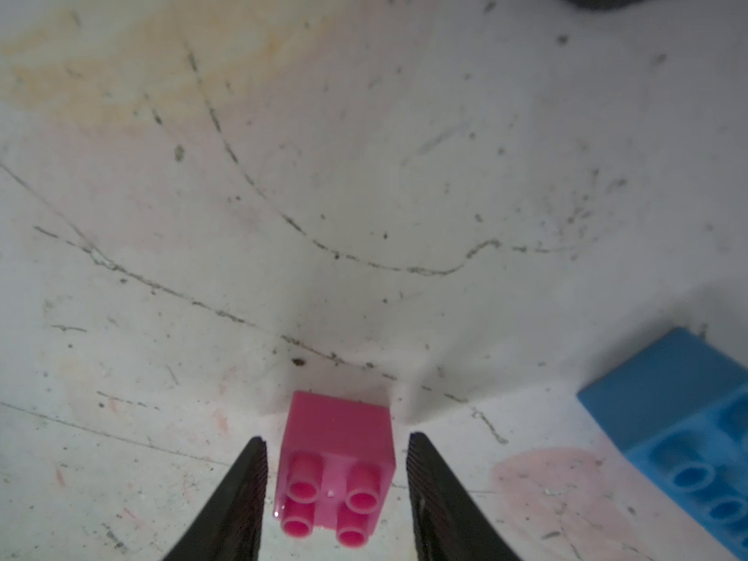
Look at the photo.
Question: Quick check: the pink square lego brick at (336, 456) wider than 2 cm? Yes or no?
Answer: yes

Question: distance camera the pink square lego brick at (336, 456)
Answer: About 8.5 cm.

